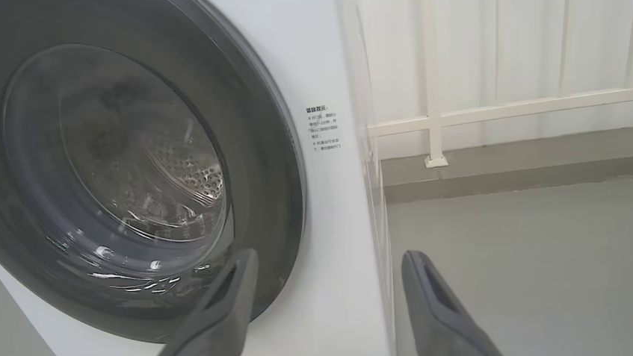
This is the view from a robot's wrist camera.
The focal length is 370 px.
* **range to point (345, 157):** 39.8cm
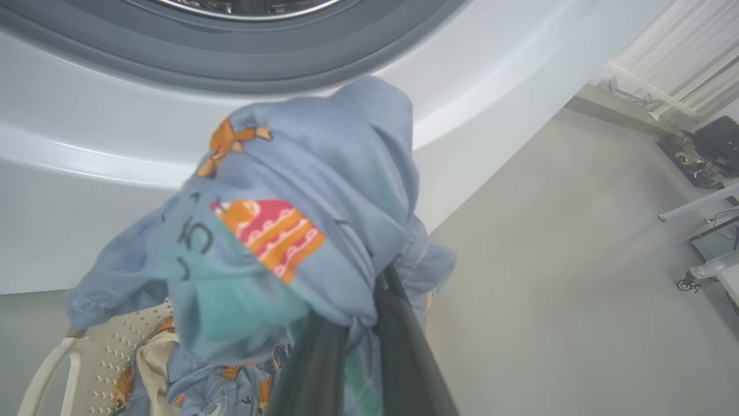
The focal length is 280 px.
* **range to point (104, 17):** 15.2cm
